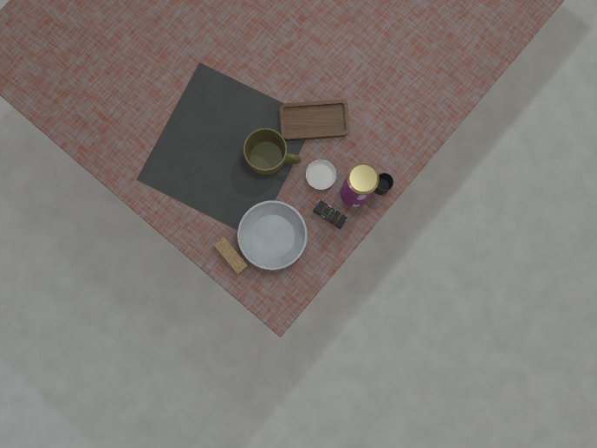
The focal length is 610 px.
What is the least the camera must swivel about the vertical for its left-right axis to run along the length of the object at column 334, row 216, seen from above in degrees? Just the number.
33
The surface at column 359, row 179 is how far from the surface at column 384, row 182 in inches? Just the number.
5.8
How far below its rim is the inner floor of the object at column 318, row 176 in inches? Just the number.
0.3
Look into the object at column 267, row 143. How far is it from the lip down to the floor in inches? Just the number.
2.3
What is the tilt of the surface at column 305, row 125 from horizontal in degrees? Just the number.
0
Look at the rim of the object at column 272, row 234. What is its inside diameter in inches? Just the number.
4.6
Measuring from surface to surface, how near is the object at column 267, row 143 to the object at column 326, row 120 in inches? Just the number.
0.5
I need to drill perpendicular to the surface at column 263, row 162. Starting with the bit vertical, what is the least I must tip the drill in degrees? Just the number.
0
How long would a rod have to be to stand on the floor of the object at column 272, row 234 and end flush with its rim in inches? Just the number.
1.0
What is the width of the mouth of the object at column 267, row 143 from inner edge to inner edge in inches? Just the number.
2.8
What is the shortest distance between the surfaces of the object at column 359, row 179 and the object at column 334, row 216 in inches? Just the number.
0.8
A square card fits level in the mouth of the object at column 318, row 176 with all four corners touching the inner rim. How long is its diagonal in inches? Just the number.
2.1
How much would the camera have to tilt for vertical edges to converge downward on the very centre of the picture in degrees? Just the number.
8
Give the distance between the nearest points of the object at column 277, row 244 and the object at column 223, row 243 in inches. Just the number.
0.4
